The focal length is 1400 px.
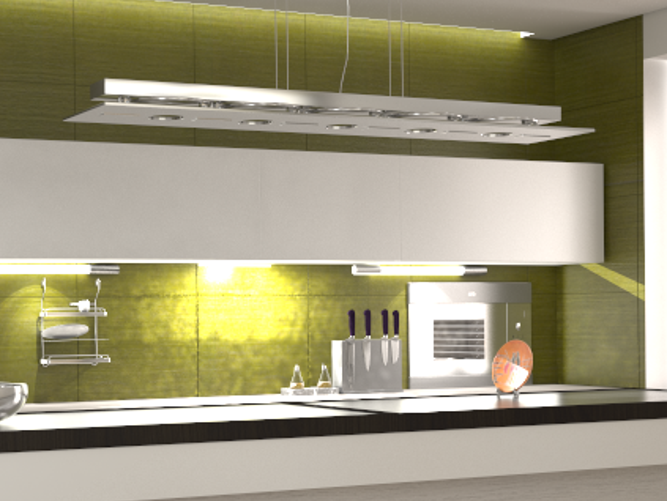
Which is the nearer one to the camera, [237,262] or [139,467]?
[139,467]

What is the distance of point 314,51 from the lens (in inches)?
237

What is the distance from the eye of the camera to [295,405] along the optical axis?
14.4 feet

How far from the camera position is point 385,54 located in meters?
6.20

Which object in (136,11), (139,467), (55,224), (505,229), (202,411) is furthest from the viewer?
(505,229)

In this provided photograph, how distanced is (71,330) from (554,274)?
2440 millimetres

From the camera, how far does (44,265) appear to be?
5.31 meters

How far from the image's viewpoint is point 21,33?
5.33 m

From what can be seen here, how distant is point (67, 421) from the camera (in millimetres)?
3750

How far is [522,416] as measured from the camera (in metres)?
4.19

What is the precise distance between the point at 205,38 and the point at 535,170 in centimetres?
153

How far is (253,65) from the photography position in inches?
230

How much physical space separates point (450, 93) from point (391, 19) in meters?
0.48

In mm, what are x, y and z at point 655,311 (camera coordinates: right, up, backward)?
(1353, -264, -6176)

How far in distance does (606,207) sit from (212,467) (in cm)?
318

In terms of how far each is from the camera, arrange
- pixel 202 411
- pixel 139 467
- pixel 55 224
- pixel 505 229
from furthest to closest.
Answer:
pixel 505 229
pixel 55 224
pixel 202 411
pixel 139 467

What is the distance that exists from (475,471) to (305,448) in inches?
22.6

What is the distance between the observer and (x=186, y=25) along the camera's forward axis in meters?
5.71

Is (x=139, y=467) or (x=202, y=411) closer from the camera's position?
(x=139, y=467)

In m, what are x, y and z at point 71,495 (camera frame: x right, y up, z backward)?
(-0.66, -0.62, -3.45)

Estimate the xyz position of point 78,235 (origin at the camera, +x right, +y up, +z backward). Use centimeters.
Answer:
(-93, 6, -506)

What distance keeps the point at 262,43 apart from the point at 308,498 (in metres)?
2.43

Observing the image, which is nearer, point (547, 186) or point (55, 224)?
point (55, 224)
